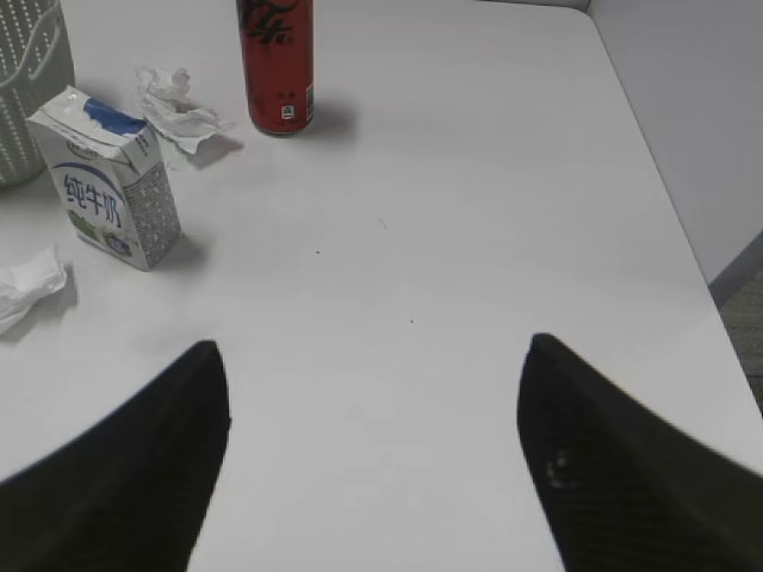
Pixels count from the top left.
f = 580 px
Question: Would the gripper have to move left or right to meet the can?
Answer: left

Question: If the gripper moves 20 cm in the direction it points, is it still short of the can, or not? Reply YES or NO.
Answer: YES

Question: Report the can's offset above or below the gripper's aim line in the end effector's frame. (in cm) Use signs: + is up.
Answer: 2.9

